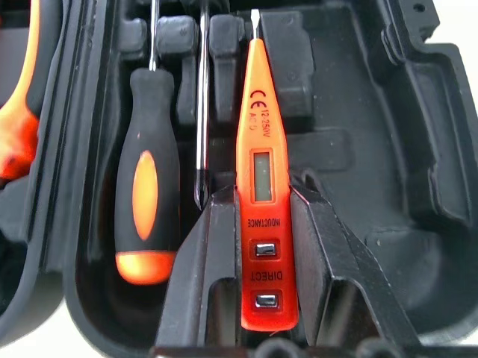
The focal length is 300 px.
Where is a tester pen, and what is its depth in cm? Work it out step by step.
Location: (258, 186)
Endpoints: (236, 171), (287, 169)
Apparent span = sqrt((287 - 236)**2 + (171 - 169)**2) = 51 px
Real span ~ 1.6 cm
Depth = focal length * real span / apparent span = 300 * 1.6 / 51 = 9.4 cm
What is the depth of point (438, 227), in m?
0.105
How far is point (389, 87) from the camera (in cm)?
12.6
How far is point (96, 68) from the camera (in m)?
0.115
